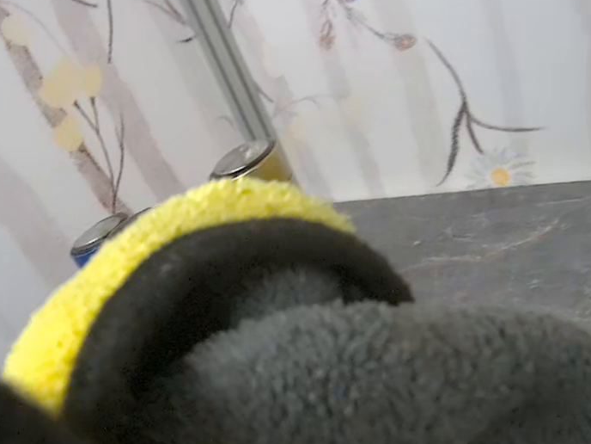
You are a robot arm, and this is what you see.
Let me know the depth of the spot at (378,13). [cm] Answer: 73.0 centimeters.
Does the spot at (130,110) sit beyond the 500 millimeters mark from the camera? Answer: Yes.
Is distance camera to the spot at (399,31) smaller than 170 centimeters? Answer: Yes.
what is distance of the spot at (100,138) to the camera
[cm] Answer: 72.0 centimeters.
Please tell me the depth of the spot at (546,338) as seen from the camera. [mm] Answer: 83 millimeters.
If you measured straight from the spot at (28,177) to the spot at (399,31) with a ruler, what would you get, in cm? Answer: 44.9 centimeters.
